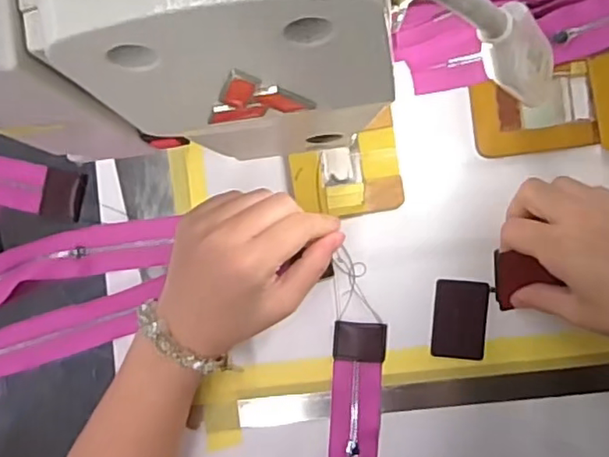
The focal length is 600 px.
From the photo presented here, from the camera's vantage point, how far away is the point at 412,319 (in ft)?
1.303

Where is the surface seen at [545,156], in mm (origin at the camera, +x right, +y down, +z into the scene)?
(159, -46, 395)

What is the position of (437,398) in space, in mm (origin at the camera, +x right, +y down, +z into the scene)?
(91, 117, 396)

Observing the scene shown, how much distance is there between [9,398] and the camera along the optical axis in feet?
1.415

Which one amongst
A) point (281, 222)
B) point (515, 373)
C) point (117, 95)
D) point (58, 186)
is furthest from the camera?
point (58, 186)

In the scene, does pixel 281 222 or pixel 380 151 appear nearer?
pixel 281 222

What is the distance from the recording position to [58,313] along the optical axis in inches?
16.64

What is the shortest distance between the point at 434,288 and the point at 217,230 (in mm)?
156

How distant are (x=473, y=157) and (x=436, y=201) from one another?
0.038 m

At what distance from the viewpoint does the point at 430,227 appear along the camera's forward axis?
15.67 inches

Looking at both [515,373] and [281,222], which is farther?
[515,373]

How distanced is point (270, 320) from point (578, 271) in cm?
17.2

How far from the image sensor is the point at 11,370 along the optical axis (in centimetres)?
42.7

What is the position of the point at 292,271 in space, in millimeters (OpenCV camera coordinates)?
(-6, 26, 349)

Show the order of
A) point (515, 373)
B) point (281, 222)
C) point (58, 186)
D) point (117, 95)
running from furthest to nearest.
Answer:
point (58, 186) > point (515, 373) > point (281, 222) > point (117, 95)

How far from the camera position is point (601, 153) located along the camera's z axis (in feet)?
1.281

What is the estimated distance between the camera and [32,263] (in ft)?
1.380

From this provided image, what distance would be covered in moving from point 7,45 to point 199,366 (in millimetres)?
214

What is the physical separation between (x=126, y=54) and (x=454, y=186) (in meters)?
0.267

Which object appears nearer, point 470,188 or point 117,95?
point 117,95

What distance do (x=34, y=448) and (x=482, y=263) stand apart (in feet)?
1.121

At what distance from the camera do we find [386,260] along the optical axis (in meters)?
0.402

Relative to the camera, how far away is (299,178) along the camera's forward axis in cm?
40.7
